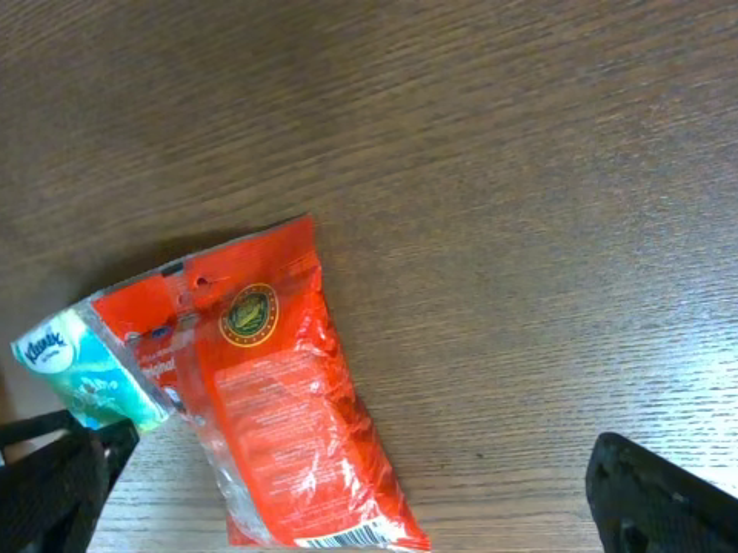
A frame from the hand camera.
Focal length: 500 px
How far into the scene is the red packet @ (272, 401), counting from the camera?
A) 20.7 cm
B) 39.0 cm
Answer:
A
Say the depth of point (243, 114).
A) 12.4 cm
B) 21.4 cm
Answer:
B
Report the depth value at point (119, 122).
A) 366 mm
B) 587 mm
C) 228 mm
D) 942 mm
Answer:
C
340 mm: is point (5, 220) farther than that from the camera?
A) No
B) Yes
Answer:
A
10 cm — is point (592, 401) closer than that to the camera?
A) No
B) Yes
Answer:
A
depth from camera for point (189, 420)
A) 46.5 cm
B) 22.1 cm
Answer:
B
